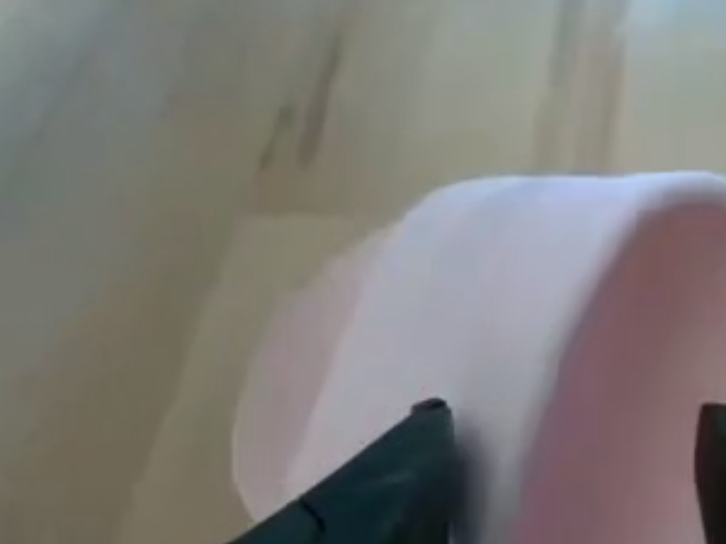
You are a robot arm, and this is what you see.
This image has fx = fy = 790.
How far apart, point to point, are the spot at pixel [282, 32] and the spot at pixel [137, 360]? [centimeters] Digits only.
14.3
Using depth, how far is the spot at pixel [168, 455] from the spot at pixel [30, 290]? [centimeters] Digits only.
8.6
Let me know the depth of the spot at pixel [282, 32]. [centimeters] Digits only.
32.0
